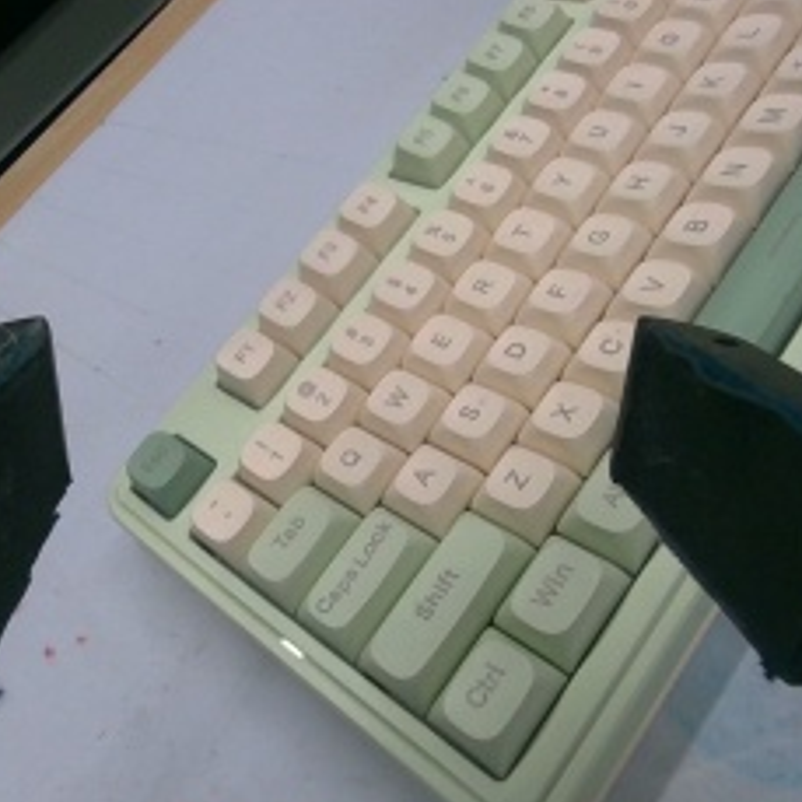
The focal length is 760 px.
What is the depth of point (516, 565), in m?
0.157
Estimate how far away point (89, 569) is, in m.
0.244
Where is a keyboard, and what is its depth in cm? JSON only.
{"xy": [695, 159], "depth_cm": 19.0}
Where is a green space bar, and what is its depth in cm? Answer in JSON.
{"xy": [772, 281], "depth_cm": 16.2}
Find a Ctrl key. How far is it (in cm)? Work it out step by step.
Pixel: (506, 684)
Endpoints: (463, 751), (527, 655)
Span in the image = sqrt((527 - 463)^2 + (751 - 655)^2) = 115 px
Actual span: about 2.2 cm
Depth = focal length * actual span / span in the image = 760 * 2.2 / 115 = 14.5 cm
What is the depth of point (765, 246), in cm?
16.7
